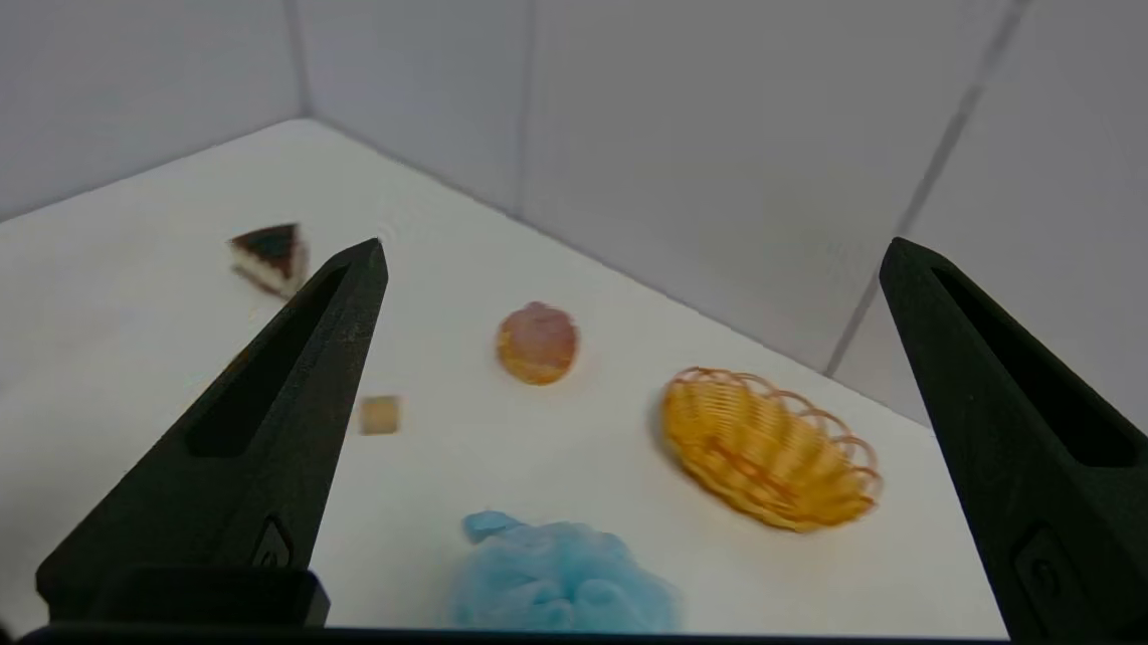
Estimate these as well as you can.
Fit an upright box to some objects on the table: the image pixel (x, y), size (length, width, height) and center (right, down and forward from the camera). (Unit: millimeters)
yellow wicker basket: [779, 459]; [189, 139, 48]; [173, 109, 556] mm
small beige block: [378, 415]; [29, 26, 16]; [-165, 79, 559] mm

